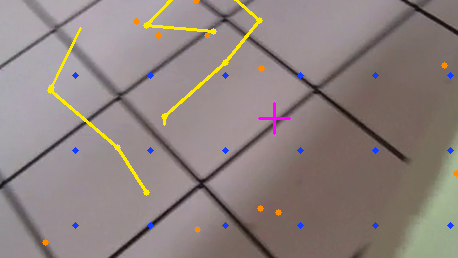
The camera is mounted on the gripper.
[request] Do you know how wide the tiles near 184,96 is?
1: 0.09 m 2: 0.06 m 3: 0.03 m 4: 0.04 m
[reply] 1: 0.09 m
